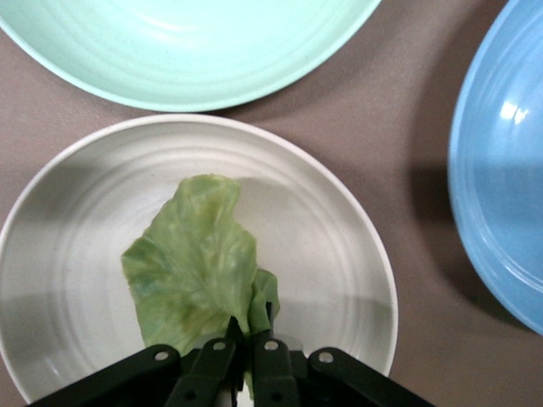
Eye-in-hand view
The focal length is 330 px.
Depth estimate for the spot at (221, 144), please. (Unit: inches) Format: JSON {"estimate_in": 6.0}
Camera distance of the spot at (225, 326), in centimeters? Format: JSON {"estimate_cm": 14.5}
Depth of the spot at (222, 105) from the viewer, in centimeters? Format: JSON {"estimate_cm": 14.0}
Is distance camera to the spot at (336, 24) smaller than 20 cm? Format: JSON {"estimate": true}
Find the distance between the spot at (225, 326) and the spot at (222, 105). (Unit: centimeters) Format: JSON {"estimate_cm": 9.7}
